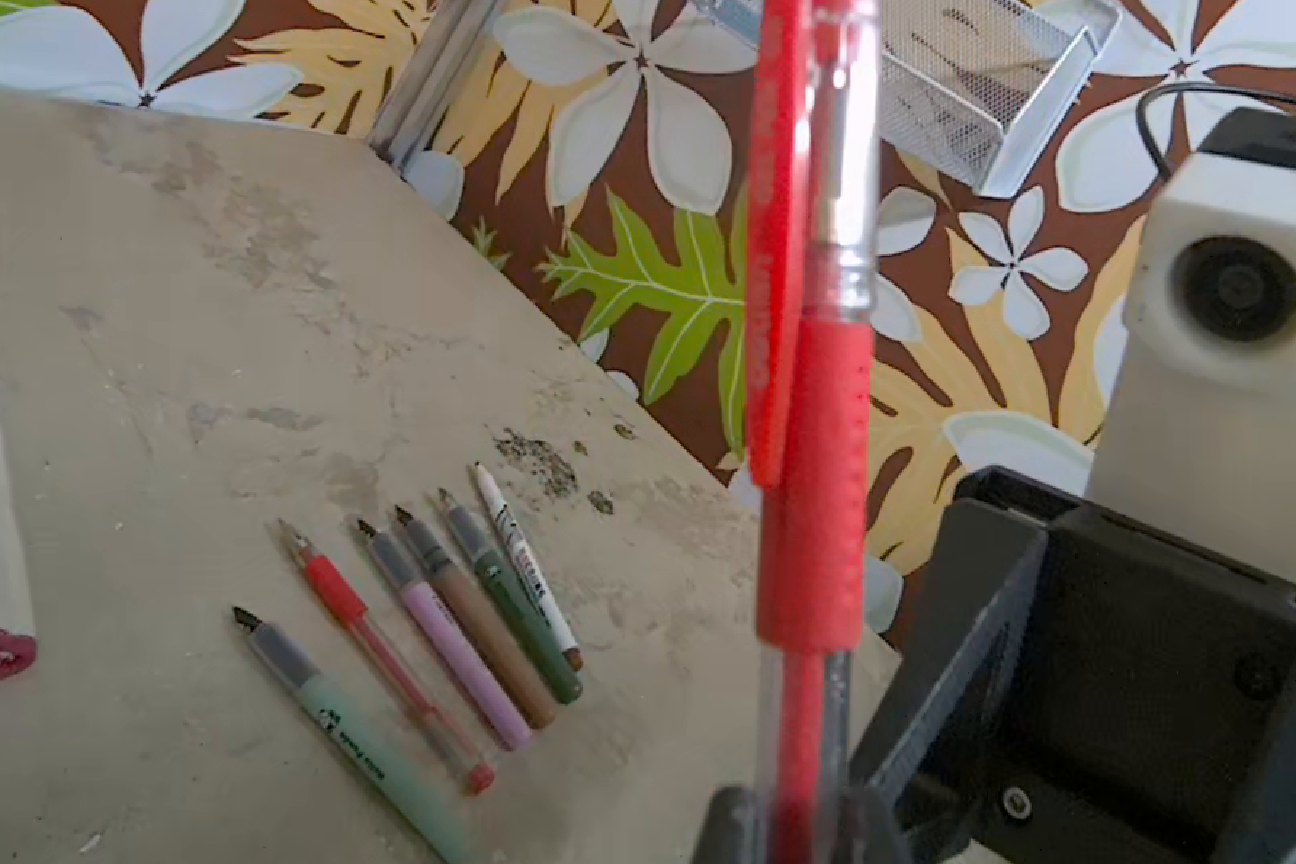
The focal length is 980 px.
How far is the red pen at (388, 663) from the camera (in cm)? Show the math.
Real size ≈ 13.7 cm
Edges: (279, 521), (486, 789)
Apparent size = √((486 − 279)² + (789 − 521)²) = 339 px
Distance = focal length × real size / apparent size = 980 × 13.7 / 339 = 39.6 cm
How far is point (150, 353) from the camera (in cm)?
44.7
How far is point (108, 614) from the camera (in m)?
0.333
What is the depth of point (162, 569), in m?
0.362
